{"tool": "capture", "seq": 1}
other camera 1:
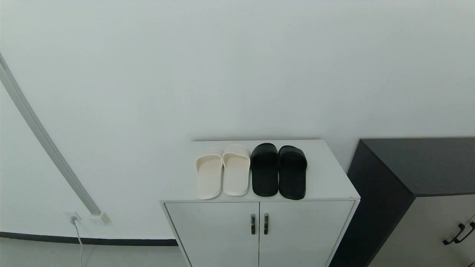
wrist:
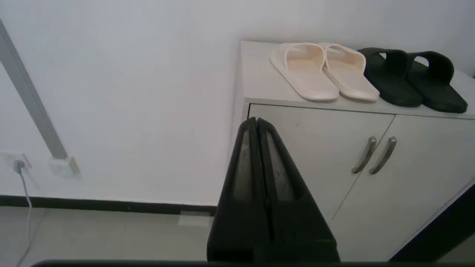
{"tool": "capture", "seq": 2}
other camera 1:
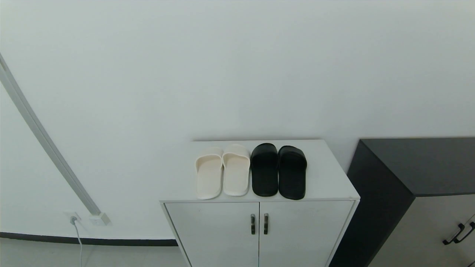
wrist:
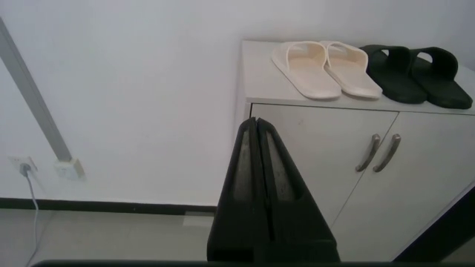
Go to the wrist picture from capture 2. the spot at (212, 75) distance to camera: 0.52 m.
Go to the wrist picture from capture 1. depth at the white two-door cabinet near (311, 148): 0.35 m.
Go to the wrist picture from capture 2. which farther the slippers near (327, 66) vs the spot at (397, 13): The spot at (397, 13).
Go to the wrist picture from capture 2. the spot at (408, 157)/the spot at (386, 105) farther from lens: The spot at (408, 157).
